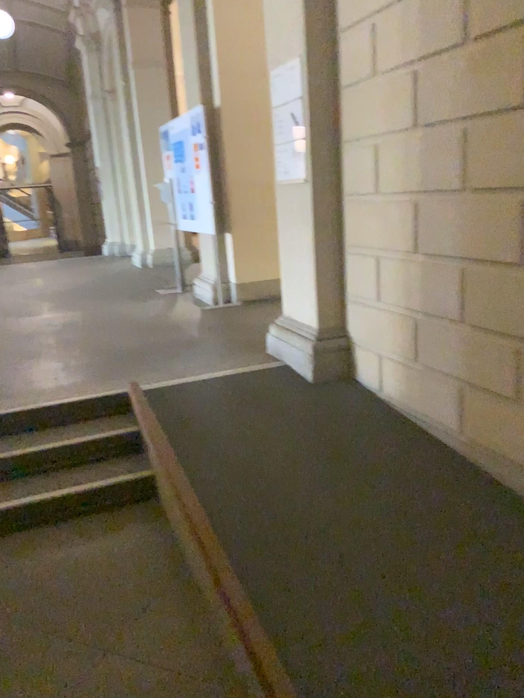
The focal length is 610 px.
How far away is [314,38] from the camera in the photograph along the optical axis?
3369 millimetres

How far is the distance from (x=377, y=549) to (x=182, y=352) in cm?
257

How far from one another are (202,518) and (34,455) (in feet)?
4.67

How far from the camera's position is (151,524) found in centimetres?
294

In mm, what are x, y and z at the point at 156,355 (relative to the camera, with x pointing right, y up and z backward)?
(-768, -48, -4436)

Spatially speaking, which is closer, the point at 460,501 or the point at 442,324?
the point at 460,501

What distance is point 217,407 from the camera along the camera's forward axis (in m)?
3.41

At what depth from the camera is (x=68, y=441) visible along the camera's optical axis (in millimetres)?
3346

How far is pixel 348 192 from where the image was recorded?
3.48 m

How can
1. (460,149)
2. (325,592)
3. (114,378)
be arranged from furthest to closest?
(114,378) → (460,149) → (325,592)

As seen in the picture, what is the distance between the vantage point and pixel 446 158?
2.64 m

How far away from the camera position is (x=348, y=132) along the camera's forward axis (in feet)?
11.0

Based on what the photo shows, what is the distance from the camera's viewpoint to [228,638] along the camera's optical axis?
2140 mm

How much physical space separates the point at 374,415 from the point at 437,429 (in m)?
0.37

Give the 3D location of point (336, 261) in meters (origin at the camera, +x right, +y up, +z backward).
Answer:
(0.45, 0.53, -3.62)

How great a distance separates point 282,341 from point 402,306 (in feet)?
3.83

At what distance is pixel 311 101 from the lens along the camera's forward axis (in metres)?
3.44

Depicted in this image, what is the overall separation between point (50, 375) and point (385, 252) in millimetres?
2390

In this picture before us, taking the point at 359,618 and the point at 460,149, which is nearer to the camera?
the point at 359,618

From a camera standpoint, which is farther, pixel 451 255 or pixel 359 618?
pixel 451 255

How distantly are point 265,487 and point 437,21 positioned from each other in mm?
2117

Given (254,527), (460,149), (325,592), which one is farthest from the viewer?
(460,149)

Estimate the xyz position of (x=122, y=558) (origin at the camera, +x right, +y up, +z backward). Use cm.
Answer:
(-61, -92, -267)
